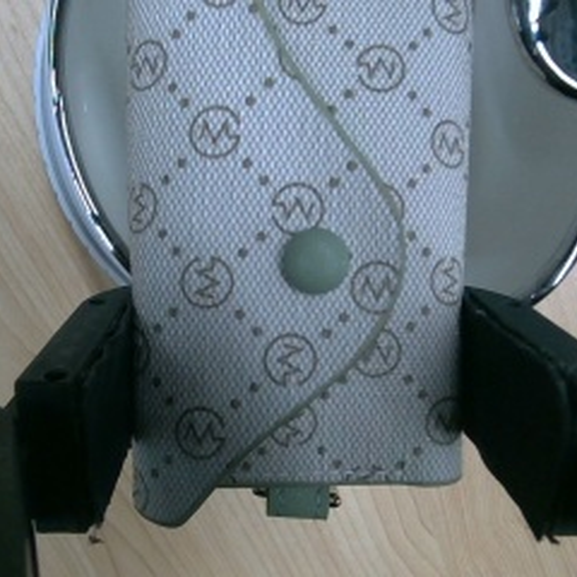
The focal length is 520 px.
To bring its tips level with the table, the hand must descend 9.4 cm.
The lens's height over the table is 19.6 cm.
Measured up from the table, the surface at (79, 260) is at 0.0 cm.
